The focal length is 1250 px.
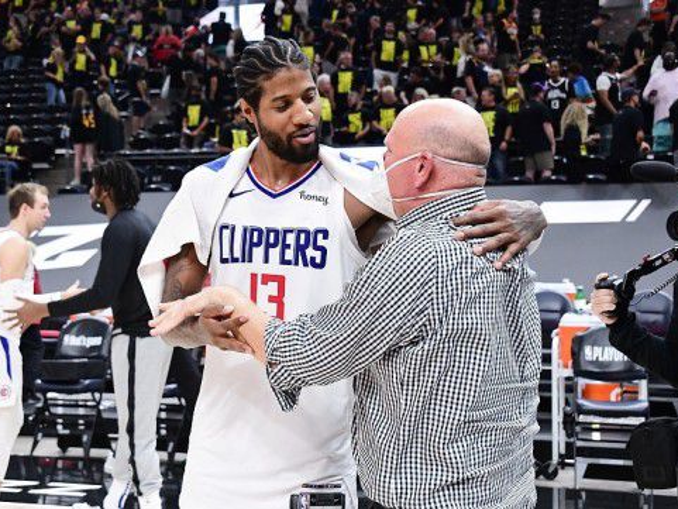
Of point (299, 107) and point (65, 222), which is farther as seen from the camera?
point (65, 222)

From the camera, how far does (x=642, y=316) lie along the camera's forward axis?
9.41m

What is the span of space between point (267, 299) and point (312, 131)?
45 cm

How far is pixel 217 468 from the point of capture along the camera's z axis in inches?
128

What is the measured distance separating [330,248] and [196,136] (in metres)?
14.6

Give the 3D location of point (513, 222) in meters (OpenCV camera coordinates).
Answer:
(0.37, -0.07, 2.66)

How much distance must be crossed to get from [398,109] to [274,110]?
12592mm

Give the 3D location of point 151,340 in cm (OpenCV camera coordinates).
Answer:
(-106, 49, 704)

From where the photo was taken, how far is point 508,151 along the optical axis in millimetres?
14548

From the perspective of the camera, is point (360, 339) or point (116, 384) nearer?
point (360, 339)

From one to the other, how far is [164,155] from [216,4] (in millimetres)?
8425

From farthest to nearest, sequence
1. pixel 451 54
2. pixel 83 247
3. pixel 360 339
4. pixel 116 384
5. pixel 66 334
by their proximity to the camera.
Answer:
pixel 451 54
pixel 83 247
pixel 66 334
pixel 116 384
pixel 360 339

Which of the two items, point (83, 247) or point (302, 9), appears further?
point (302, 9)

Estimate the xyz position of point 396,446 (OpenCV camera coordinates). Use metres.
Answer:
(0.12, 0.39, 2.56)

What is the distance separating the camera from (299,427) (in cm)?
316

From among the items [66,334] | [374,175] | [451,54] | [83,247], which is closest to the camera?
[374,175]

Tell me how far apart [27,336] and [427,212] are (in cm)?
775

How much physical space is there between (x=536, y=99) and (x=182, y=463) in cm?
696

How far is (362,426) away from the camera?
2687 millimetres

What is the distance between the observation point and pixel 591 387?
357 inches

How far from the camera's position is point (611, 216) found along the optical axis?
36.6ft

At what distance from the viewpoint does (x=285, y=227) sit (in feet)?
10.6

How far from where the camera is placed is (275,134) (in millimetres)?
3215
